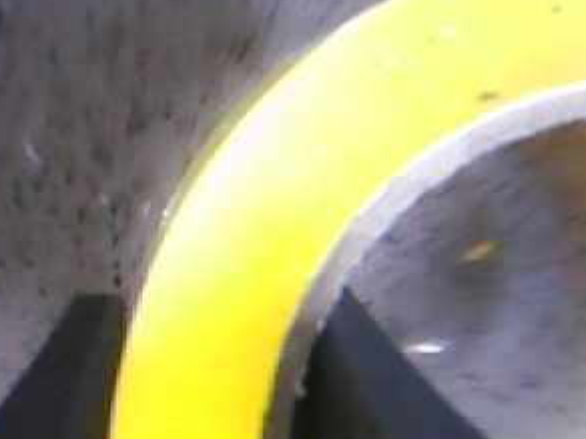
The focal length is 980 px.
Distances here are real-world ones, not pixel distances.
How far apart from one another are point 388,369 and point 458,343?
0.10 meters

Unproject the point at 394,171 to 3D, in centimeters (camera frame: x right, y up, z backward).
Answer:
(0.9, 0.5, -9.2)

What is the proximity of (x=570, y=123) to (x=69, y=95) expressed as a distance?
9.1 cm

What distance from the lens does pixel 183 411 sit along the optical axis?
0.306 feet

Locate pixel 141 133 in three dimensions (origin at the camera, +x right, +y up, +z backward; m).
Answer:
(-0.027, 0.015, -0.173)

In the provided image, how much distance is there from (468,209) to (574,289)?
0.03 meters

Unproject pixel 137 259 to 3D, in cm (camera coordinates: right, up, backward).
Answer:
(-2.8, -0.7, -17.6)

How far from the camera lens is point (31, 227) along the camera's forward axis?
17.3cm

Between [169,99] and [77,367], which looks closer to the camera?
[77,367]

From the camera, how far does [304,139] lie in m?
0.09

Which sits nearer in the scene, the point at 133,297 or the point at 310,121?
the point at 310,121

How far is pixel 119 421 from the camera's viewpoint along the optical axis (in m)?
0.09

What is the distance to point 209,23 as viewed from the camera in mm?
173

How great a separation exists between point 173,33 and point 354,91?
88 mm

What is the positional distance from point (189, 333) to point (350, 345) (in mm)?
15

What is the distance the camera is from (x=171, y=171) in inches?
6.88

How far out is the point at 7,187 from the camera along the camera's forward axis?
171mm

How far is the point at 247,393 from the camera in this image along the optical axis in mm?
93

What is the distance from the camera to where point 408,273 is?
183mm

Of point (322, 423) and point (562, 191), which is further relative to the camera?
point (562, 191)
